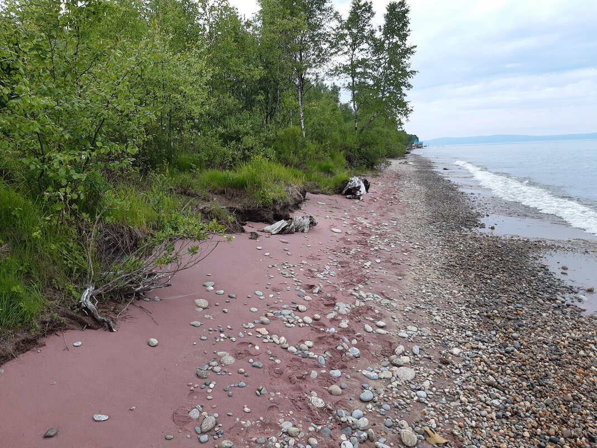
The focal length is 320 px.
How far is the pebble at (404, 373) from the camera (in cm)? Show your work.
Endpoints: (395, 373), (415, 373)
True span ≈ 29.1 cm
Span in the image = 415 - 395 = 20 px
Distance from the camera = focal length · true span / span in the image = 320 · 29.1 / 20 = 465.6 cm
